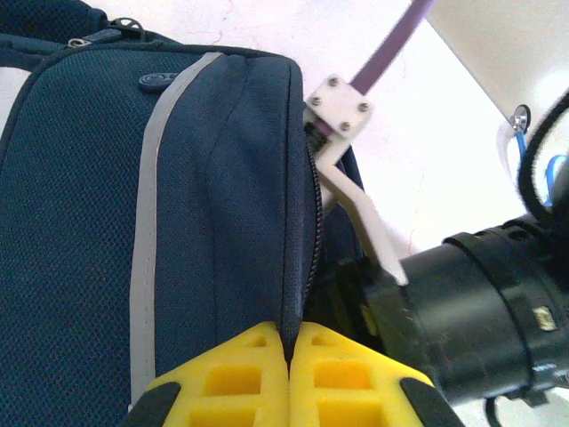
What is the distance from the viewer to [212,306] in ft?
0.361

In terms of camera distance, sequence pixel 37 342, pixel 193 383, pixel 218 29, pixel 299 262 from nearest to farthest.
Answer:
pixel 193 383
pixel 299 262
pixel 37 342
pixel 218 29

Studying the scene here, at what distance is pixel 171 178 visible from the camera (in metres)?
0.118

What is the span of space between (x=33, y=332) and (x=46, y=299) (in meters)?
0.011

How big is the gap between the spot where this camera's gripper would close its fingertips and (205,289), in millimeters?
34

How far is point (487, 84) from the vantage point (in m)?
0.505

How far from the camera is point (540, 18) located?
450 millimetres

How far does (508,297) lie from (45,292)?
159mm

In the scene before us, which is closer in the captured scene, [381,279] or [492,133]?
[381,279]

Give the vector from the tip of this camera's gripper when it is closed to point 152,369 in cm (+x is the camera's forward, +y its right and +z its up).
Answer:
(1.2, -4.2, -1.3)

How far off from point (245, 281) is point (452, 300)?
0.072 metres

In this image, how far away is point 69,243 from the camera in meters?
0.124

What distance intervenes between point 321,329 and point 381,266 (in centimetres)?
4.7

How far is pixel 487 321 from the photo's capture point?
117 mm

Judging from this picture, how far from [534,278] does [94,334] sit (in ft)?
0.492

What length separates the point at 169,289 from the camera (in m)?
0.110

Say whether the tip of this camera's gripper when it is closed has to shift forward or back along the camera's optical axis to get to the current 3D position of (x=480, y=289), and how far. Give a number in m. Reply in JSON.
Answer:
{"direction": "forward", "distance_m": 0.028}

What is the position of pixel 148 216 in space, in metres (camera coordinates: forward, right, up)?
(0.116, -0.045, -0.001)

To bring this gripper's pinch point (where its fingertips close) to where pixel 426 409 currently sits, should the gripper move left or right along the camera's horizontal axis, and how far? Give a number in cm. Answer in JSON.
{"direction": "right", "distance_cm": 2.1}

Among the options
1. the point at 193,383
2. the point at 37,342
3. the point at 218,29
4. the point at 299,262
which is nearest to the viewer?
the point at 193,383

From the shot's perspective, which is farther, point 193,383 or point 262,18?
point 262,18

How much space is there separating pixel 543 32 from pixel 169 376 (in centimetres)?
59.6

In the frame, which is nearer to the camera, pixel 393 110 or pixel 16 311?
pixel 16 311

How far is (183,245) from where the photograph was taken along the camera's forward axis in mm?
113

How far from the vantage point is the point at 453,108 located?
0.458 meters

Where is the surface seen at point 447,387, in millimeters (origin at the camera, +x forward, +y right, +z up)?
(115, 54, -58)

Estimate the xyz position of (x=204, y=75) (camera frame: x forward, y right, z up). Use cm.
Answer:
(13.4, -3.1, 5.3)
